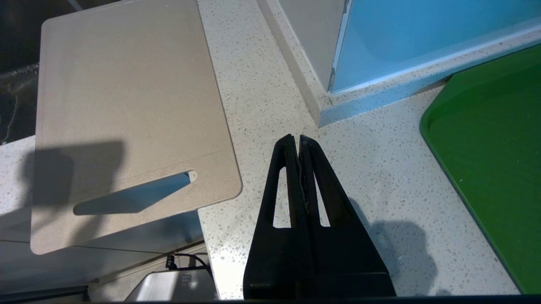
Question: Which is farther away in this picture, pixel x=260, y=27 or pixel x=347, y=124?
Answer: pixel x=260, y=27

Question: Given 0.2 m, is pixel x=22, y=235 nearer the camera than that? (yes/no)
Answer: No.

Question: Give me the range from the camera to pixel x=375, y=178. Measure in m. Number only.
Answer: 0.305

Question: Compared with pixel x=45, y=61, is pixel x=527, y=43 closer to the camera? (yes/no)
Answer: Yes.

Question: Find the real distance, not the image one, between pixel x=22, y=235 and pixel x=124, y=95. Measure in m. Number only.
Answer: 0.246

